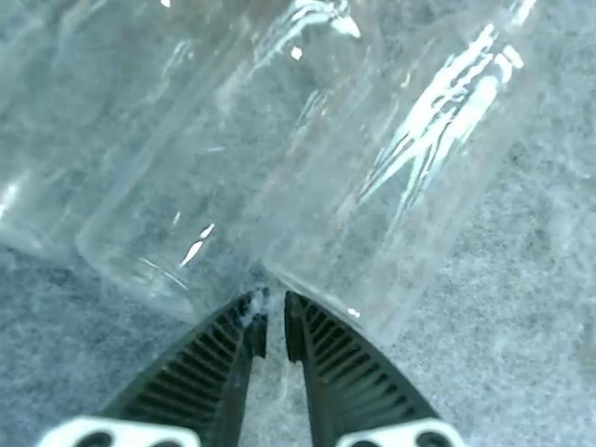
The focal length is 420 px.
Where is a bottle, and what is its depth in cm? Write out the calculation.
Position in the image: (384, 176)
Opposite edges: (335, 97), (482, 188)
Apparent size = √((482 − 335)² + (188 − 97)²) = 173 px
True size ≈ 5.9 cm
Distance = focal length × true size ÷ apparent size = 420 × 5.9 ÷ 173 = 14.3 cm
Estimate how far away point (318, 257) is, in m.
0.134
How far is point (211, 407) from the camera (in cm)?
8.4
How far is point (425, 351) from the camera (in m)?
0.136
